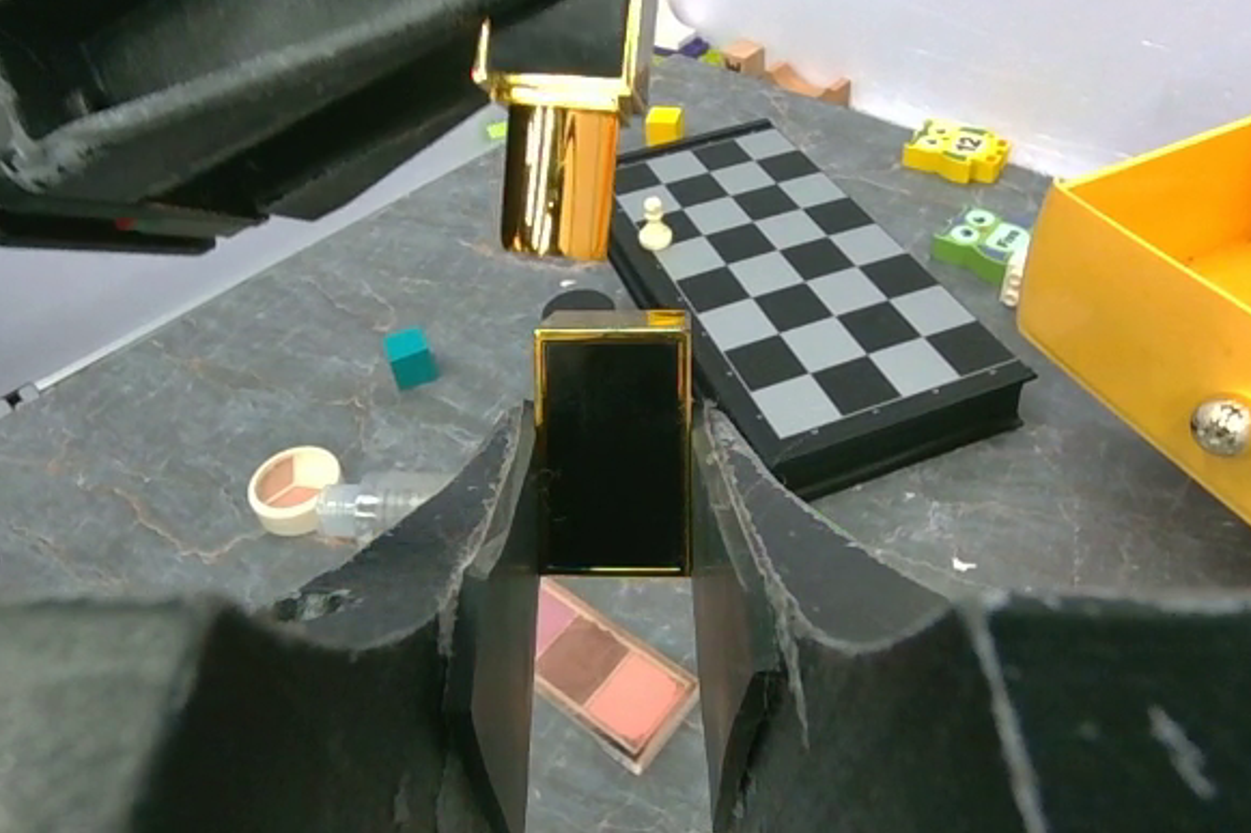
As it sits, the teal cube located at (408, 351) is 2.5 cm tall.
